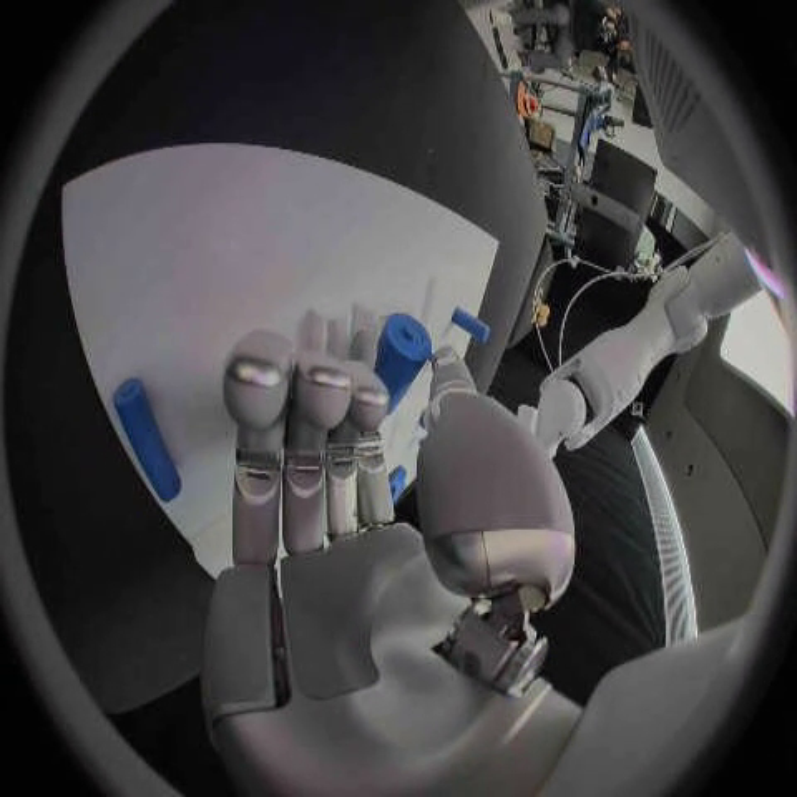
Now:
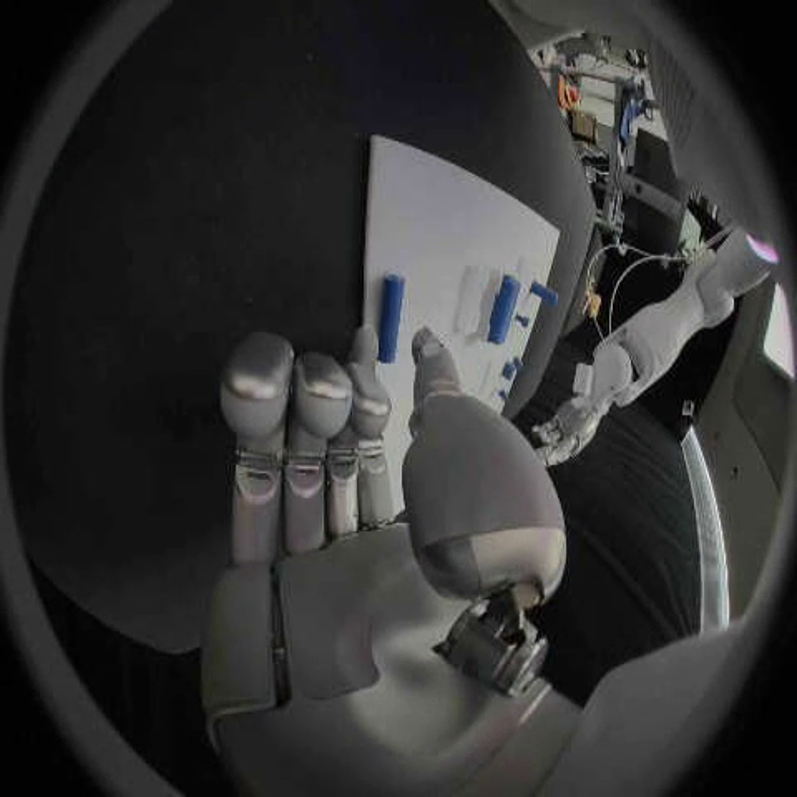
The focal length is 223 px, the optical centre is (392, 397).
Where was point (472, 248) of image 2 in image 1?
[316, 280]
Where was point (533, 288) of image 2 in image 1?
[457, 318]
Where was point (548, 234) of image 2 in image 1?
[482, 244]
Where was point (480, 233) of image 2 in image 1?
[333, 252]
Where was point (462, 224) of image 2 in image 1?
[283, 247]
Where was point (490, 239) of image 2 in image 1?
[360, 259]
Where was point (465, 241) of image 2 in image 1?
[297, 273]
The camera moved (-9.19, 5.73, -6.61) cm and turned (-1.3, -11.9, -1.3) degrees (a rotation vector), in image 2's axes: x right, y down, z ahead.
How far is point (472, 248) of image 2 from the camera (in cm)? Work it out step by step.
In image 1: (316, 280)
Lens distortion: too large to triangulate
Depth ~ 18.5 cm
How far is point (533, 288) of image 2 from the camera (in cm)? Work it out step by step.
In image 1: (457, 318)
Lens distortion: too large to triangulate
Depth ~ 27.8 cm
